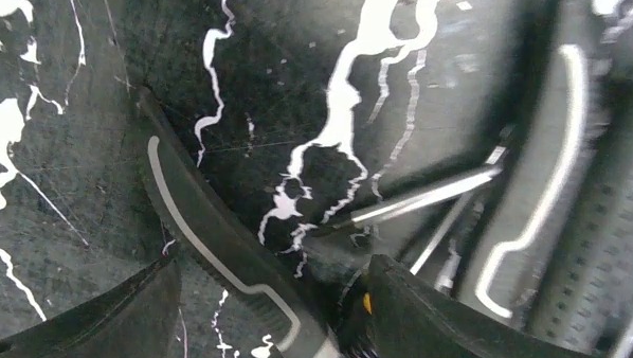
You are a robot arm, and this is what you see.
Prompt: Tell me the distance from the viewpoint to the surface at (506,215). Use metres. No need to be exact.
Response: Approx. 0.13 metres.

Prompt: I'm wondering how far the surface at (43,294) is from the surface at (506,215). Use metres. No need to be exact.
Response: Approx. 0.16 metres.

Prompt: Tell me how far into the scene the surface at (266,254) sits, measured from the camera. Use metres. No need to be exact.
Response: Approx. 0.14 metres.

